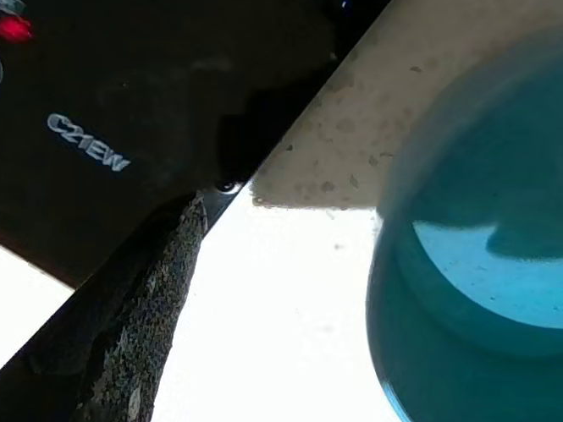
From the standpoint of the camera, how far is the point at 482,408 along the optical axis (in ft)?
0.462

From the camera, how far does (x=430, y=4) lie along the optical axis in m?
0.142

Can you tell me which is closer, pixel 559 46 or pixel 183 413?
pixel 559 46

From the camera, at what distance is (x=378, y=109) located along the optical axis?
0.154 metres

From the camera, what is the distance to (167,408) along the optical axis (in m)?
0.196

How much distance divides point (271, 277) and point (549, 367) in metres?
0.090

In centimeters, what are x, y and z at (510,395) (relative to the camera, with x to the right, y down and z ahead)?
(6.5, 5.2, 14.6)

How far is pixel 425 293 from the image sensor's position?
0.158 m

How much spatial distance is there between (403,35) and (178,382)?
5.27 inches

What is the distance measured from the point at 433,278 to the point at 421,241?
0.012m

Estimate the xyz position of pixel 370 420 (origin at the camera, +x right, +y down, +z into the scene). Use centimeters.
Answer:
(3.2, 7.6, 19.2)

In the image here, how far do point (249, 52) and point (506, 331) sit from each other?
0.110m

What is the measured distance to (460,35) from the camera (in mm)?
144

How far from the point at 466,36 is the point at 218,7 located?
0.211 feet

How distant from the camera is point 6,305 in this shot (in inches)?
7.30

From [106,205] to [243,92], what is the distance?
0.169 ft

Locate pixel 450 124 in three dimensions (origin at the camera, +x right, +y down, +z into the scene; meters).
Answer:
(0.045, -0.023, 0.142)

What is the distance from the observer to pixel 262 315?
0.180 m

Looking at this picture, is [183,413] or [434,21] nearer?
[434,21]

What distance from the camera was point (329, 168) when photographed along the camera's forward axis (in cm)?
16.2
